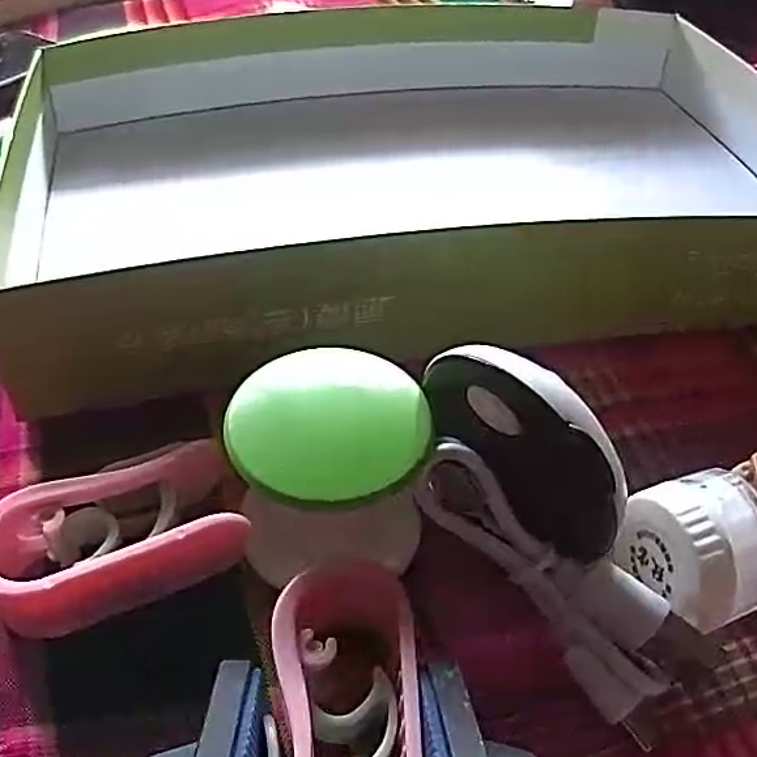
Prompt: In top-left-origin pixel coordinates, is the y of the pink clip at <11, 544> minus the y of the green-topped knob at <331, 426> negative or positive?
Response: Positive.

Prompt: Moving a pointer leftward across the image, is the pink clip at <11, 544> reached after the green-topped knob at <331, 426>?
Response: Yes.

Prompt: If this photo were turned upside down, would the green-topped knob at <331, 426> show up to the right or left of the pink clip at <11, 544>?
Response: Left.

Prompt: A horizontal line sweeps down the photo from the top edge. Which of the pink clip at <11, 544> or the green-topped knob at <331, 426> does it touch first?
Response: The green-topped knob.

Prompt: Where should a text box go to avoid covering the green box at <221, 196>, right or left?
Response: Right.

